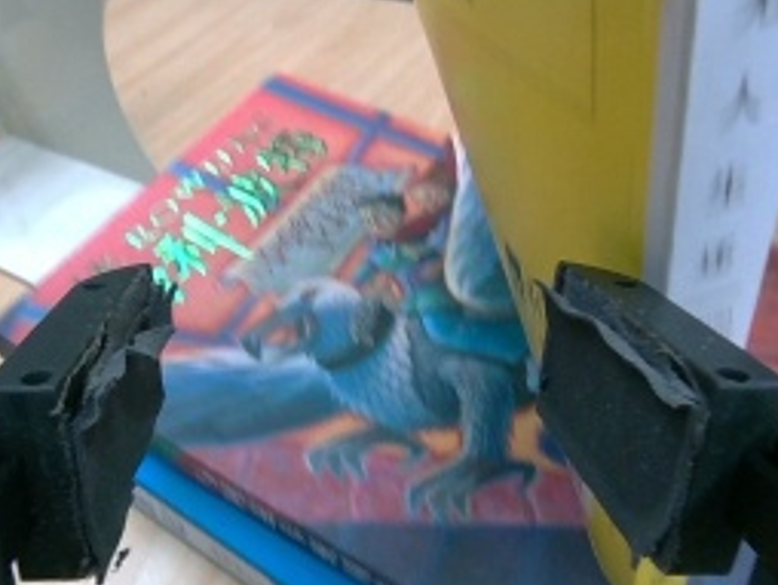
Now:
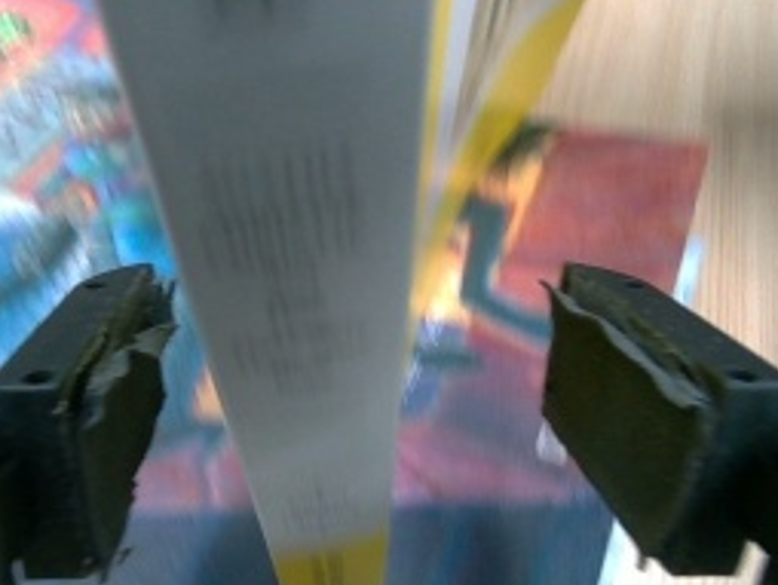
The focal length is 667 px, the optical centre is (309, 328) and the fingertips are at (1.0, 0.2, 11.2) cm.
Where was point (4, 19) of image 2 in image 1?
[305, 140]
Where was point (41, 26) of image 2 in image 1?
[333, 145]
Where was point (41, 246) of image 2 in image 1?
[367, 322]
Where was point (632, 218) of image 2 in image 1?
out of view
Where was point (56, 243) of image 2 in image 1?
[379, 321]
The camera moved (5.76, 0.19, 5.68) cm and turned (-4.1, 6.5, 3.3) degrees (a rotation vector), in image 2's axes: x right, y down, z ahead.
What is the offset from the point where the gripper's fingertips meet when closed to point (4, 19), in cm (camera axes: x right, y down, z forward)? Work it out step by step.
In image 1: (305, 140)
Lens distortion: small
With the camera's turn undone = (305, 140) rotated by (4.1, -6.5, -3.3) degrees = (215, 88)
Parallax in x = 215 − 4 = 211 px
Pixels from centre = 215 − 309 = -94 px
Depth = (focal length × move right − pixels from centre × move ahead) ÷ parallax = (667 × 5.76 − (-94) × 5.68) ÷ 211 = (3841.92 − (-533.92)) ÷ 211 = 4375.84 ÷ 211 = 20.7 cm
Right of the camera ≈ -9.6 cm
Down from the camera ≈ -9.7 cm
From the fingertips = (right, down, depth) − fingertips = (-9.6, -9.7, 20.7) − (1.0, 0.2, 11.2) = (-10.6, -9.9, 9.5) cm
Would the fingertips close on that exact spot? no
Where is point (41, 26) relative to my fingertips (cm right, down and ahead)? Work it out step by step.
In image 1: (333, 145)
Lens distortion: small
With the camera's turn undone = (333, 145) rotated by (4.1, -6.5, -3.3) degrees = (245, 93)
Parallax in x = 245 − 41 = 204 px
Pixels from centre = 245 − 309 = -64 px
Depth = (focal length × move right − pixels from centre × move ahead) ÷ parallax = (667 × 5.76 − (-64) × 5.68) ÷ 204 = (3841.92 − (-363.52)) ÷ 204 = 4205.44 ÷ 204 = 20.6 cm
Right of the camera = (x − centre x) × depth ÷ focal length = (41 − 309) × 20.6 ÷ 667 = -8.3 cm
Down from the camera = (y − centre y) × depth ÷ focal length = (26 − 328) × 20.6 ÷ 667 = -9.3 cm
From the fingertips = (right, down, depth) − fingertips = (-8.3, -9.3, 20.6) − (1.0, 0.2, 11.2) = (-9.3, -9.5, 9.4) cm
Would the fingertips close on that exact spot? no
